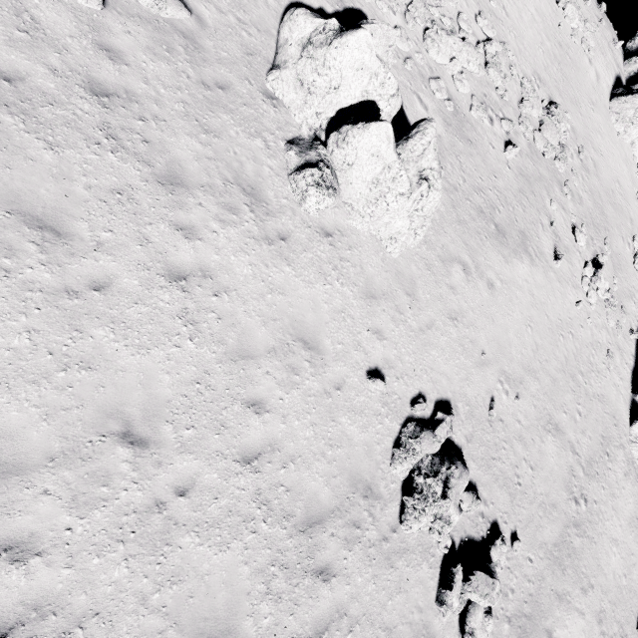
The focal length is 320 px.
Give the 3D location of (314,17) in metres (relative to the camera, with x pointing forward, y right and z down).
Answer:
(8.29, -0.12, -7.84)

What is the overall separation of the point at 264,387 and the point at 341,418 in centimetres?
234

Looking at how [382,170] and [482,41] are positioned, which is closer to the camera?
[382,170]

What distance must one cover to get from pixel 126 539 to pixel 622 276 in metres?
29.1

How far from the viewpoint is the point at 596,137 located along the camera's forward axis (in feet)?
69.3

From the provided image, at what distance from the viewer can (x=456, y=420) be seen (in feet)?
35.6

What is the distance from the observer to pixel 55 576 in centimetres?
491

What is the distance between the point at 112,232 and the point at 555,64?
86.5 ft

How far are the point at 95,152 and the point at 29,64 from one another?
1877 millimetres

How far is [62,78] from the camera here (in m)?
6.35

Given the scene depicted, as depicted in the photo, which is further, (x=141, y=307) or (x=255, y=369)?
(x=255, y=369)

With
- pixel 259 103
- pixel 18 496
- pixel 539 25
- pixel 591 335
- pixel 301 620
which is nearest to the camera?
pixel 18 496

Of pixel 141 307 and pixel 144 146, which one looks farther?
pixel 144 146

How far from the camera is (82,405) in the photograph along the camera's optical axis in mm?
5488

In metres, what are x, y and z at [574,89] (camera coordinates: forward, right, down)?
(20.25, 16.23, -14.59)

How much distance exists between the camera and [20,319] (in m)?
5.25

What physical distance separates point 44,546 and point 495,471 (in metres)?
12.7

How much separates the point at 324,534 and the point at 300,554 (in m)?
0.69

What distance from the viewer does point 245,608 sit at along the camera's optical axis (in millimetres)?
6301

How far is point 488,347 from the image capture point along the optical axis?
1248 centimetres

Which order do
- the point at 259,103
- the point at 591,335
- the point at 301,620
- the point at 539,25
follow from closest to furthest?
the point at 301,620 → the point at 259,103 → the point at 591,335 → the point at 539,25

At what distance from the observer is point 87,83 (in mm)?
6570

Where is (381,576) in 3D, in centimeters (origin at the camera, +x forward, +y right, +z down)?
(814, 159, 658)
